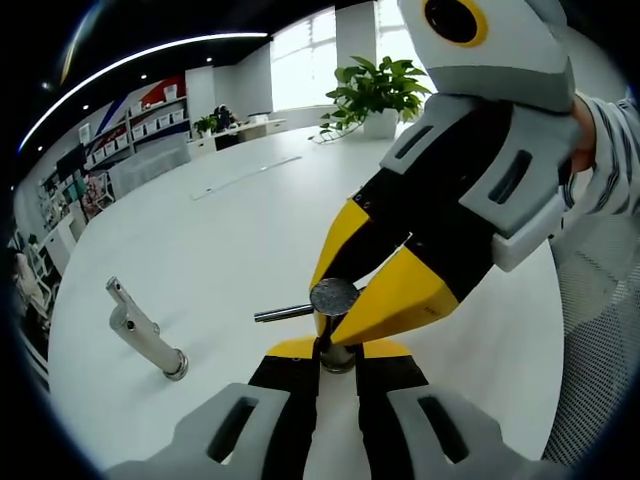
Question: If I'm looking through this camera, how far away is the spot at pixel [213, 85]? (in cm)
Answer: approx. 316.4 cm

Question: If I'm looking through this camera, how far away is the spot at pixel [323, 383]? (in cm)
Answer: approx. 10.7 cm

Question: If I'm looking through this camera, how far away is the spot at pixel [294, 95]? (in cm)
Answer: approx. 292.0 cm

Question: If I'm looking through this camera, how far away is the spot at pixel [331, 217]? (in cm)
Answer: approx. 25.8 cm

